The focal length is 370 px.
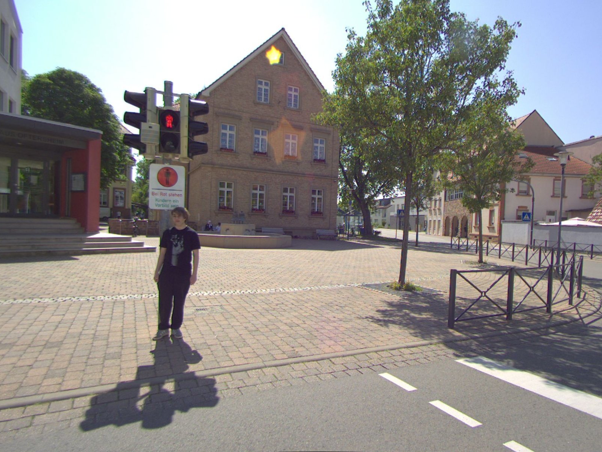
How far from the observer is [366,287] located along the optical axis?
8749 mm

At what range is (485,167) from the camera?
16152 millimetres

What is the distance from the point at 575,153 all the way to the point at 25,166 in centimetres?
4842

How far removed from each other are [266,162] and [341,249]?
41.8 feet

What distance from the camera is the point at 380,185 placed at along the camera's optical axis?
3759 cm

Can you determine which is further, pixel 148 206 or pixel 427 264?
pixel 427 264

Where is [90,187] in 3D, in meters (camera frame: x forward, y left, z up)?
(15.05, 8.25, 1.46)

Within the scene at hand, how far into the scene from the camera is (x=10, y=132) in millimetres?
13375

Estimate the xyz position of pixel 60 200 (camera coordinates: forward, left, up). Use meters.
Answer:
(16.37, 10.21, 1.05)

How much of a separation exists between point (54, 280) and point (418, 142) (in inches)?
330

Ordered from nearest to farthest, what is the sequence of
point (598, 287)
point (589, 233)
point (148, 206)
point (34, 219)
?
point (148, 206)
point (598, 287)
point (34, 219)
point (589, 233)

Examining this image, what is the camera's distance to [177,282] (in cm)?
491

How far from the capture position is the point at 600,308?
26.2ft

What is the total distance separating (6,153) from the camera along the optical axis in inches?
598

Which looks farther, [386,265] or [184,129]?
[386,265]

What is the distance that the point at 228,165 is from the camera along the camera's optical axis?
27.6 meters

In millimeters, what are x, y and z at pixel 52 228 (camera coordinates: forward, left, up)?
(14429, 9280, -86)

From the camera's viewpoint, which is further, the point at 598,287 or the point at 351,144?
the point at 598,287

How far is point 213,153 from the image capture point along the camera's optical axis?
27.2 metres

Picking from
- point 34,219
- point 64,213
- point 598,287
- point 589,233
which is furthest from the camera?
point 589,233

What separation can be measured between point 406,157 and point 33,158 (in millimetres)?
15331

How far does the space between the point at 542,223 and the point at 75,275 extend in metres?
33.1

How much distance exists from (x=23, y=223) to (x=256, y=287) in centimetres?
1074
